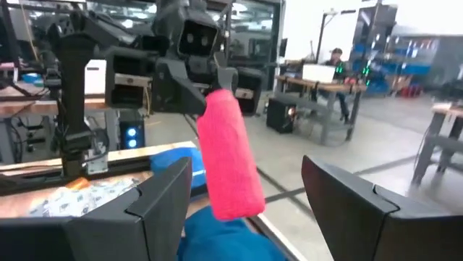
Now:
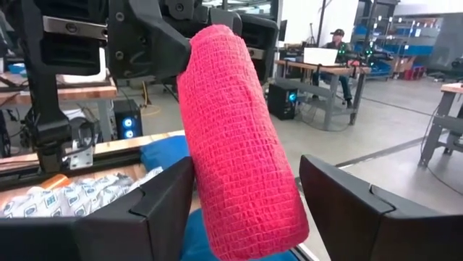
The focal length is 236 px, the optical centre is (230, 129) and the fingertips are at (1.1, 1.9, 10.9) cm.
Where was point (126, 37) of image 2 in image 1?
[164, 87]
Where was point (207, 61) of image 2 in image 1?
[215, 113]
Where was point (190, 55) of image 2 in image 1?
[206, 108]
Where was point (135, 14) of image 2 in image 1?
[171, 75]
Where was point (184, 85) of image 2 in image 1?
[201, 124]
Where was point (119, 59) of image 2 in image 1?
[158, 100]
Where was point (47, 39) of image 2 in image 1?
[117, 88]
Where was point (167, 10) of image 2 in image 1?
[189, 68]
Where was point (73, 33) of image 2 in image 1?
[131, 84]
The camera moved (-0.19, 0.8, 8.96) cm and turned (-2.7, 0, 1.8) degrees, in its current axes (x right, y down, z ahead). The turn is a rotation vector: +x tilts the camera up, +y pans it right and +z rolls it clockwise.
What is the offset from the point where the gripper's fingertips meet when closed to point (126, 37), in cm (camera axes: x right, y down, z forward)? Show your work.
Match in image 1: (164, 87)
Lens distortion: small
Without the rotation = (164, 87) rotated by (2.7, 0, -1.8) degrees = (162, 78)
Parallax in y = 78 − 37 = 41 px
Pixels from centre = 78 − 129 = -51 px
Depth = (focal length × move down − pixels from centre × move ahead) / parallax = (236 × 0.8 − (-51) × 8.96) / 41 = (188.8 − (-456.96)) / 41 = 645.76 / 41 = 15.8 cm
Right of the camera = (x − centre x) × depth / focal length = (126 − 230) × 15.8 / 236 = -7.0 cm
Down from the camera = (y − centre y) × depth / focal length = (37 − 129) × 15.8 / 236 = -6.2 cm
Offset = (right, down, depth) − fingertips = (-7.0, -6.2, 15.8) − (1.1, 1.9, 10.9) = (-8.1, -8.1, 4.9) cm
Between the fingers? no
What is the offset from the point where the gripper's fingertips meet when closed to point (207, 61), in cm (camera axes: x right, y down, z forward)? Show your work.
Match in image 1: (215, 113)
Lens distortion: small
Without the rotation = (215, 113) rotated by (2.7, 0, -1.8) degrees = (214, 102)
Parallax in y = 102 − 61 = 41 px
Pixels from centre = 102 − 129 = -27 px
Depth = (focal length × move down − pixels from centre × move ahead) / parallax = (236 × 0.8 − (-27) × 8.96) / 41 = (188.8 − (-241.92)) / 41 = 430.72 / 41 = 10.5 cm
Right of the camera = (x − centre x) × depth / focal length = (207 − 230) × 10.5 / 236 = -1.0 cm
Down from the camera = (y − centre y) × depth / focal length = (61 − 129) × 10.5 / 236 = -3.0 cm
Offset = (right, down, depth) − fingertips = (-1.0, -3.0, 10.5) − (1.1, 1.9, 10.9) = (-2.1, -4.9, -0.4) cm
Between the fingers? no
